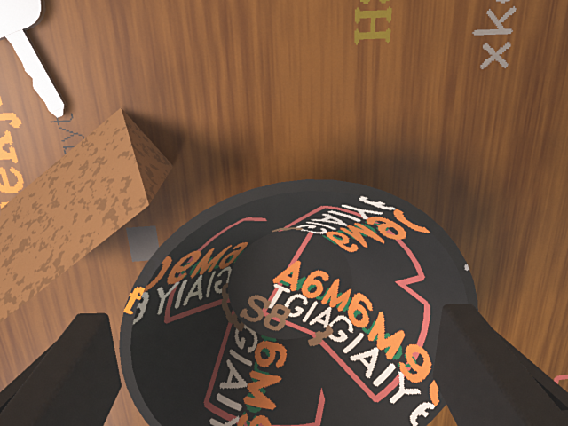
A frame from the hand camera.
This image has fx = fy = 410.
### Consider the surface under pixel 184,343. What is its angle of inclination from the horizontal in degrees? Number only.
55

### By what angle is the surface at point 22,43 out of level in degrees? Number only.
1

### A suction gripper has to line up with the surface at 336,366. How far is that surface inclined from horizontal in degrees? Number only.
55

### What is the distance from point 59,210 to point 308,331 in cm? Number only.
10.9

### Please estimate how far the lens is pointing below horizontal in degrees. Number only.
69

